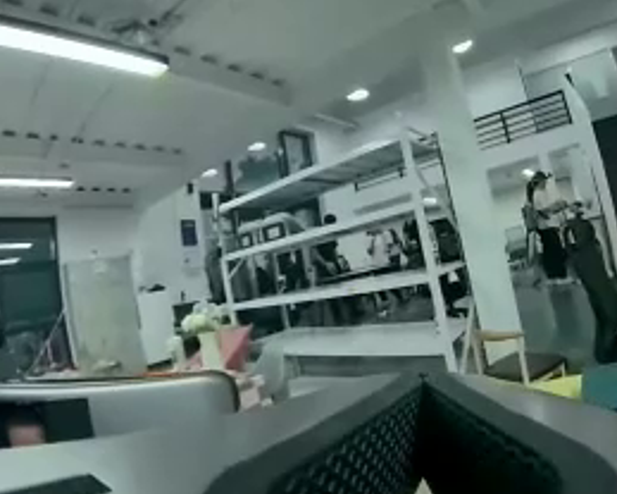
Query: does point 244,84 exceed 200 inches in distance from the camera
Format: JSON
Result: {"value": false}
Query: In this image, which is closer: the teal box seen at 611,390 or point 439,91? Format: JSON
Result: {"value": "teal box seen at 611,390"}
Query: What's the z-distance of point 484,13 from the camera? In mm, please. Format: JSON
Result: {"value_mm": 1863}
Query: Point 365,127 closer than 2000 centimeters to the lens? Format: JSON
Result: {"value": true}
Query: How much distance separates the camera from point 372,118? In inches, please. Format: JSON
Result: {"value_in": 257.7}
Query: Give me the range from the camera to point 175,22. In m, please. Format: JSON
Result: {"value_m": 2.082}
